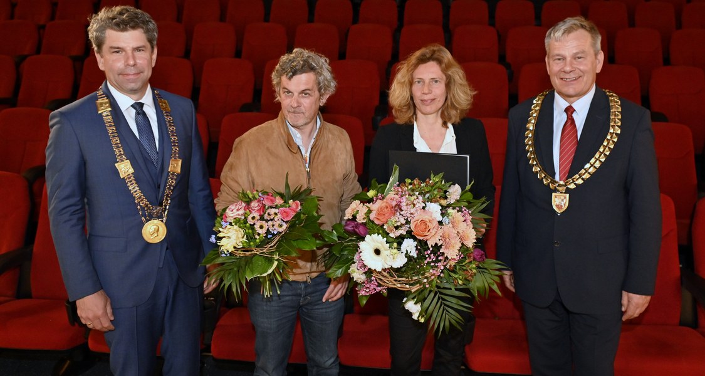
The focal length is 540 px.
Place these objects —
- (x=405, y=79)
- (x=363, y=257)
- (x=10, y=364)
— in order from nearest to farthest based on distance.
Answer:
(x=363, y=257), (x=405, y=79), (x=10, y=364)

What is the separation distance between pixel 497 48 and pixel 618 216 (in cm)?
343

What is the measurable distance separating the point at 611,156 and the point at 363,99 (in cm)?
252

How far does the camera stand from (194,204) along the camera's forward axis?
1.93m

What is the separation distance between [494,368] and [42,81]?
4.28 metres

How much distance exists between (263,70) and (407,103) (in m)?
3.16

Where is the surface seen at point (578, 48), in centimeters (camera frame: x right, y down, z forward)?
(75, -46, 178)

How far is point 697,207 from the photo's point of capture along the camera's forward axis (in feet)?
8.02

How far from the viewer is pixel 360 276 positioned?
1.65 meters

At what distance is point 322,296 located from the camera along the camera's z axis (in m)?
1.94

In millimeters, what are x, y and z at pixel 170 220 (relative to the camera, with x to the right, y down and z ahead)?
(-602, 106, 1779)

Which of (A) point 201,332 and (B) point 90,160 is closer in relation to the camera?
(B) point 90,160

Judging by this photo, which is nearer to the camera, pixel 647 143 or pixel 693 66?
pixel 647 143

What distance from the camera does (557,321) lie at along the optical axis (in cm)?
193

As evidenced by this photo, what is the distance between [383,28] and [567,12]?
200cm

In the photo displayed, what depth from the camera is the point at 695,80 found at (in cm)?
399

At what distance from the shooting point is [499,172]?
3.15 meters

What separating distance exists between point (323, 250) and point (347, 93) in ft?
7.79

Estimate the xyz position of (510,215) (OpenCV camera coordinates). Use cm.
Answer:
(59, 10, 200)

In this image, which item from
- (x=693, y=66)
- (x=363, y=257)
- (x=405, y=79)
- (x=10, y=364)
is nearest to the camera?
(x=363, y=257)

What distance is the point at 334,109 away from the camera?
4113 mm

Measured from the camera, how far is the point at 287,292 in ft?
6.17

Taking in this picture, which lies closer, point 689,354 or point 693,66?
point 689,354
